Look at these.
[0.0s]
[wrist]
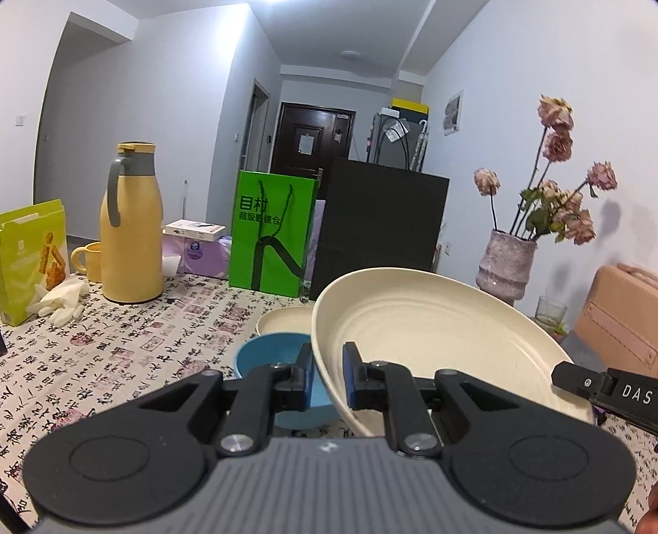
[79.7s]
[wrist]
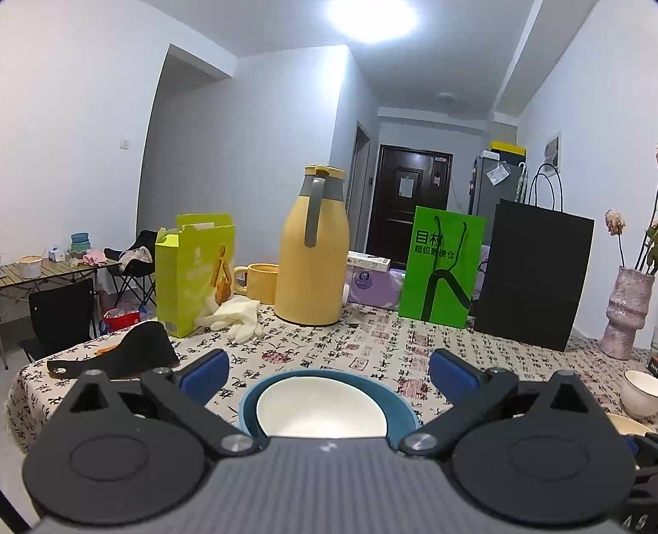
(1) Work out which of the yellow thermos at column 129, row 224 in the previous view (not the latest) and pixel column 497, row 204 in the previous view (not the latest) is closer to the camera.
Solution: the yellow thermos at column 129, row 224 in the previous view (not the latest)
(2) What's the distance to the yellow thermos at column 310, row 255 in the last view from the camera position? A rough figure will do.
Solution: 616 millimeters
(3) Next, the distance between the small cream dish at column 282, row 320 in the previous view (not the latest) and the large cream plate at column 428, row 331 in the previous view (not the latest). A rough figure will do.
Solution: 424 millimeters
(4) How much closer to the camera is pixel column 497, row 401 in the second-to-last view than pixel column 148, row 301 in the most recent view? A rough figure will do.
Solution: 2463 millimeters
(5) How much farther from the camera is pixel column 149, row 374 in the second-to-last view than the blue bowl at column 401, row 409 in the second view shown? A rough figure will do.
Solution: 108 millimeters
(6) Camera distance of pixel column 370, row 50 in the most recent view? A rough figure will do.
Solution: 2900 millimeters
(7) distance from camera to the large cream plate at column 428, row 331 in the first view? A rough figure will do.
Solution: 229 millimeters
